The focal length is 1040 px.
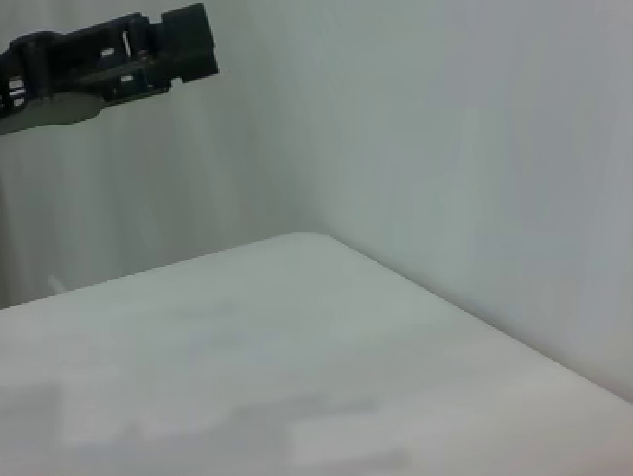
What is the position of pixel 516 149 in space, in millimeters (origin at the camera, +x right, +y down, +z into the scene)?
(116, -51, 615)

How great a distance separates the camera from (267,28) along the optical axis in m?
0.82

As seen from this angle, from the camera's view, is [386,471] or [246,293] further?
[246,293]

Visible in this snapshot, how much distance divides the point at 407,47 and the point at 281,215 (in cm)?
25.1

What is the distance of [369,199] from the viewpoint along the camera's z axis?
76.3cm

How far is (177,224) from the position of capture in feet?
3.54

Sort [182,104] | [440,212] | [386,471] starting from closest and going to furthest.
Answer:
[386,471], [440,212], [182,104]

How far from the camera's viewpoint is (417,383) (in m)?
0.61

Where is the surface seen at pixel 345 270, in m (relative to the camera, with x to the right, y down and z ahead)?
(0.021, 0.024, 0.771)

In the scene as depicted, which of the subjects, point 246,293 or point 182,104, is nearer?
point 246,293

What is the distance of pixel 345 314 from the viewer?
27.85 inches

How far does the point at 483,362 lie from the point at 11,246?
4.067ft

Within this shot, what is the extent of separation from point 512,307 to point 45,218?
0.98m

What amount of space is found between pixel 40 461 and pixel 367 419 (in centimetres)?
18.3

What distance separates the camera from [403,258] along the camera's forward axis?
29.53 inches

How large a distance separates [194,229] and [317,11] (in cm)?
35.5

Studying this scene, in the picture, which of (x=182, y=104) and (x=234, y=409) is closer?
(x=234, y=409)

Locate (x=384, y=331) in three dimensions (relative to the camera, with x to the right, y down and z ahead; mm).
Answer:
(44, 60, 678)

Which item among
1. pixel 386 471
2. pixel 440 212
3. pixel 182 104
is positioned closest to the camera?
pixel 386 471

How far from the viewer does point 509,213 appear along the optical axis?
0.64m

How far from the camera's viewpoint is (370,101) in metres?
0.72

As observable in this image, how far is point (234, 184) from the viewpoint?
94.1cm

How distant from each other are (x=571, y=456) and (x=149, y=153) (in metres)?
0.66
